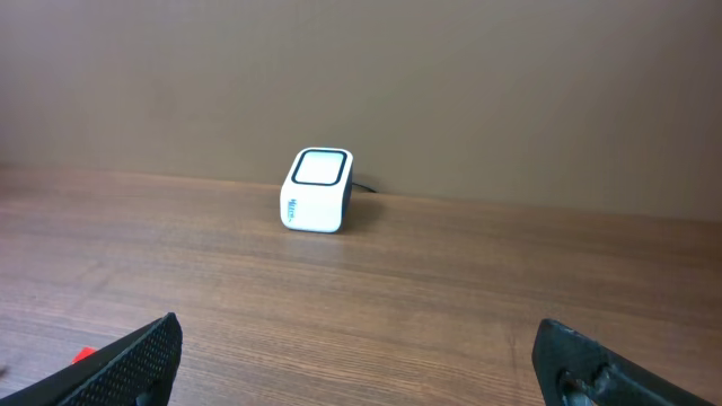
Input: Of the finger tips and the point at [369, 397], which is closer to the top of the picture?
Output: The finger tips
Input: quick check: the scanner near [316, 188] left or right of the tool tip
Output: Left
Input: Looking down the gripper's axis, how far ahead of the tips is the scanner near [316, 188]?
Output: 39.5 cm
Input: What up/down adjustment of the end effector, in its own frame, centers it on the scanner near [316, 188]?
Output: Down by 12.3 cm
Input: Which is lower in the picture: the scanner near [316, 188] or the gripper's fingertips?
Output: The gripper's fingertips
